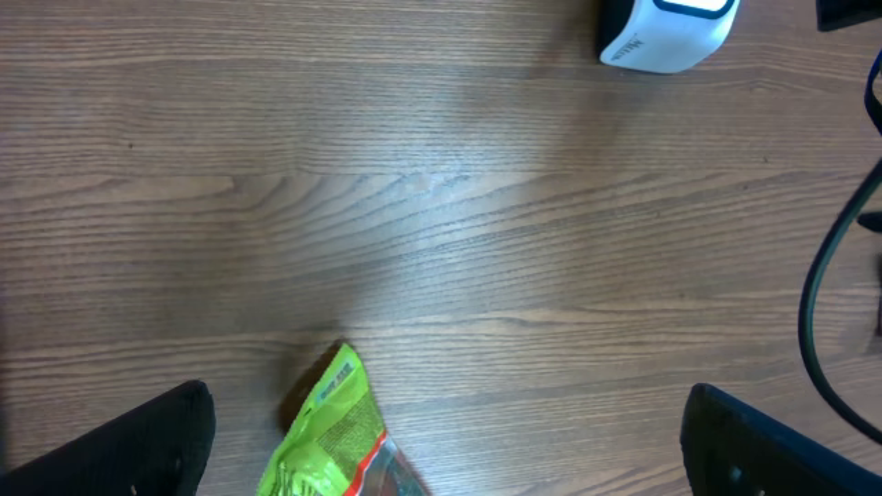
Is moving up or moving down in the wrist cam view what aims the gripper at the green packet?
down

Does reaching the white scanner mean moving the hand left or right?
right

Still short of the white scanner after the jaws advance 0.4 meters straight ahead?
nope

How far forward until the jaws are level with the green packet, in m? A rough figure will do.
about 0.14 meters

You're trying to reach the green packet. Move left or right?
left

In the eye-in-hand camera, how far vertically is the white scanner from the gripper's approach line, in m? A rough figure will do.
up: 0.07 meters

